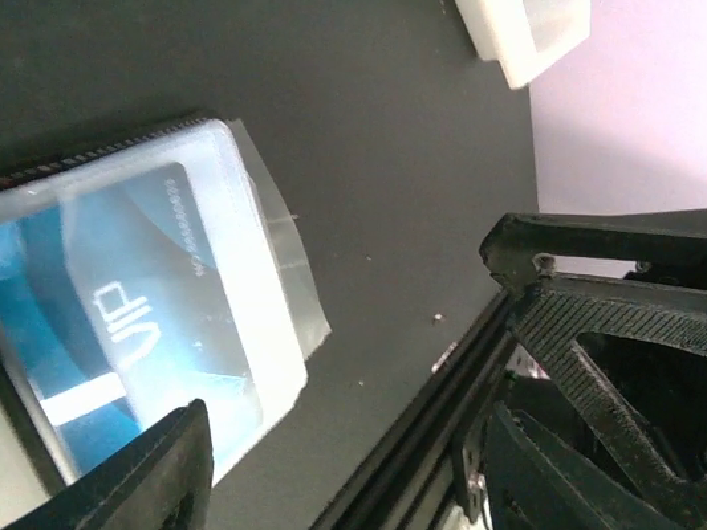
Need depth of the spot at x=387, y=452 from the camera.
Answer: 284 mm
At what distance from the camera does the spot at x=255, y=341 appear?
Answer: 164 mm
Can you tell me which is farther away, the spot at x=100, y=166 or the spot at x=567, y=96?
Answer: the spot at x=567, y=96
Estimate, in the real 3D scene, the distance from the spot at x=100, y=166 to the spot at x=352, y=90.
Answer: 149 mm
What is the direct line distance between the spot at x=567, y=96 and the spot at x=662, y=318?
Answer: 580 mm
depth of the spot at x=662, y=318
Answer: 114 mm
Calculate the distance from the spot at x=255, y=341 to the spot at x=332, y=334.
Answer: 69 mm
